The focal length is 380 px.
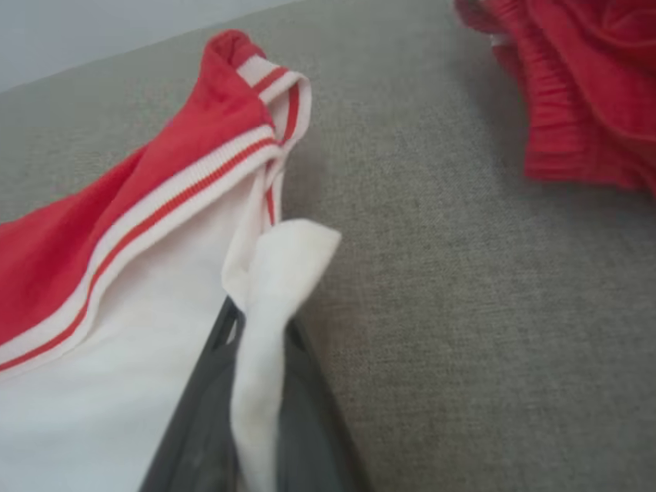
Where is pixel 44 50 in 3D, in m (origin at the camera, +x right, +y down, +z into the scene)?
(-0.359, -0.252, 0.454)

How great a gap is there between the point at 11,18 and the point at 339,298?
570mm

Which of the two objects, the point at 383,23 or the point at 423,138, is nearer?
the point at 423,138

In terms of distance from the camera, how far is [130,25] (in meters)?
0.449

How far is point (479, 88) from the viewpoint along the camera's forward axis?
0.179m

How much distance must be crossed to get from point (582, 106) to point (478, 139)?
5.2 centimetres

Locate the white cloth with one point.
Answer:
[271, 302]

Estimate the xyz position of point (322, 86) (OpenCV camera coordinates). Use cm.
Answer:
(-0.4, -7.8, 19.6)

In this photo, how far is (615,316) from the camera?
0.370 feet

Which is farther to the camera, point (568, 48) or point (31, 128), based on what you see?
point (31, 128)

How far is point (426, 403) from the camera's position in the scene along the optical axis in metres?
0.103

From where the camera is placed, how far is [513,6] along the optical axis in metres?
0.135

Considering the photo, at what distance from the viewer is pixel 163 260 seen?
0.116 m

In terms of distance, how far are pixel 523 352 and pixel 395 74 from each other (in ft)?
0.458

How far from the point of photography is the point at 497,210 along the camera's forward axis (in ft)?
0.451

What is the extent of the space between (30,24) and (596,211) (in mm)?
597

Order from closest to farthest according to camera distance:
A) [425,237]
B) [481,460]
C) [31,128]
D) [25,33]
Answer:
[481,460]
[425,237]
[31,128]
[25,33]

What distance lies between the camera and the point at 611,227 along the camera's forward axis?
0.423ft
